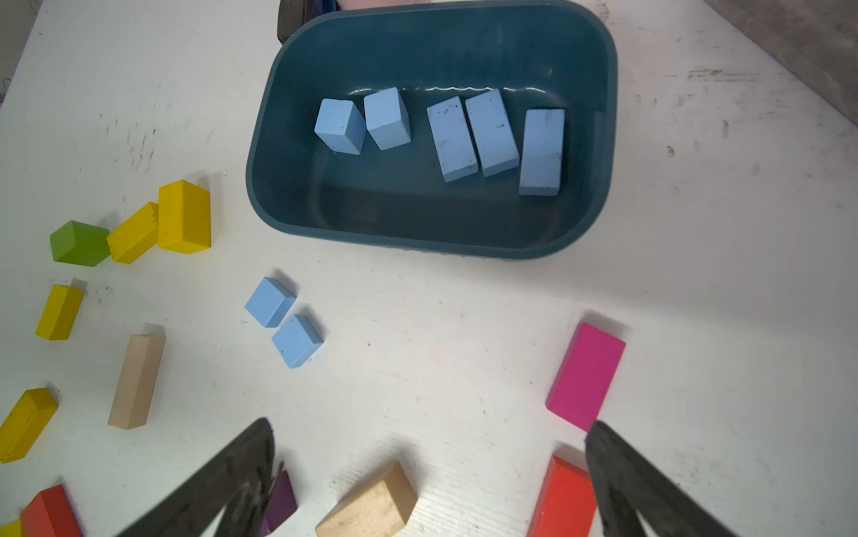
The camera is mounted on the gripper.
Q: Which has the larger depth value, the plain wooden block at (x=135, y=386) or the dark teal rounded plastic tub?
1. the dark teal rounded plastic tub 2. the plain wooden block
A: 2
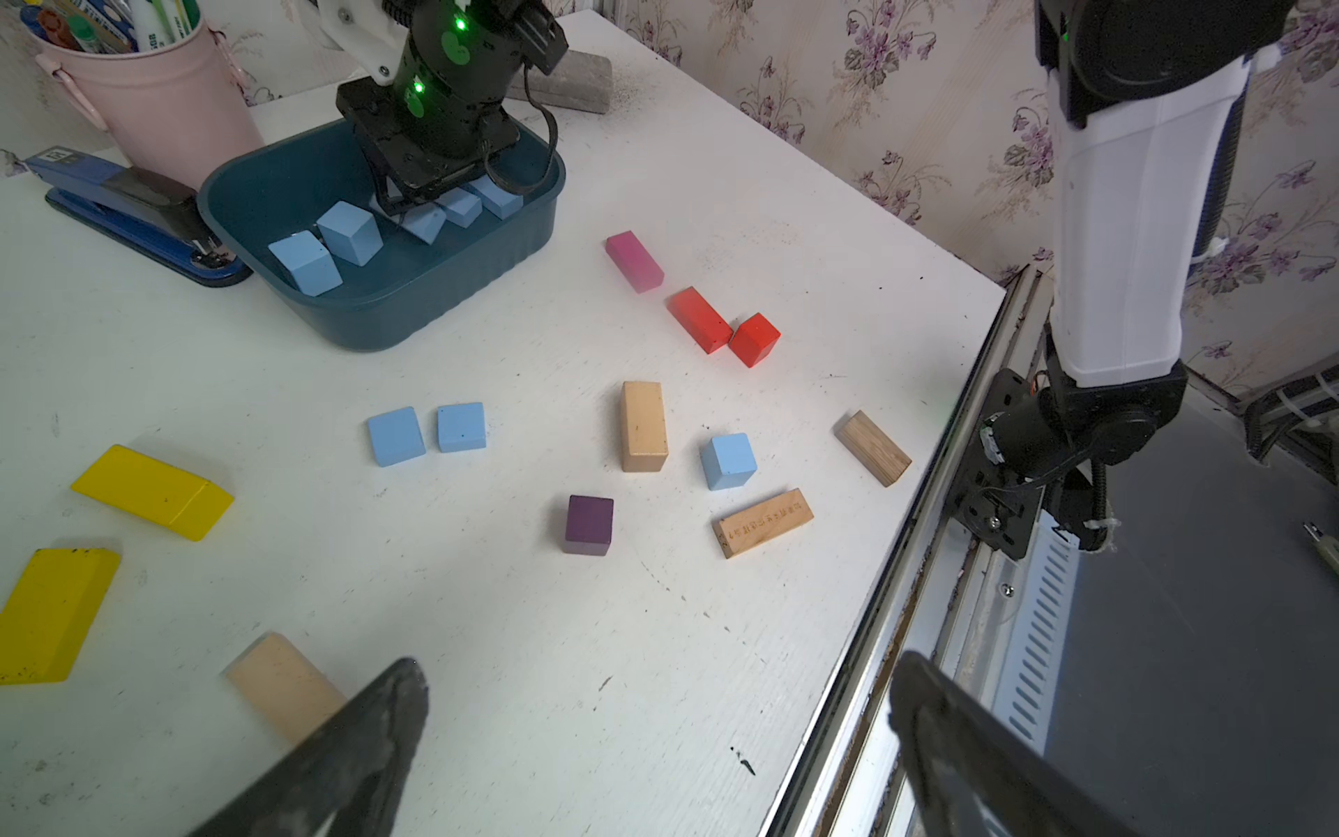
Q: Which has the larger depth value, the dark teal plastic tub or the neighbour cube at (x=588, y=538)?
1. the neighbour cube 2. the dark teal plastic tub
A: 2
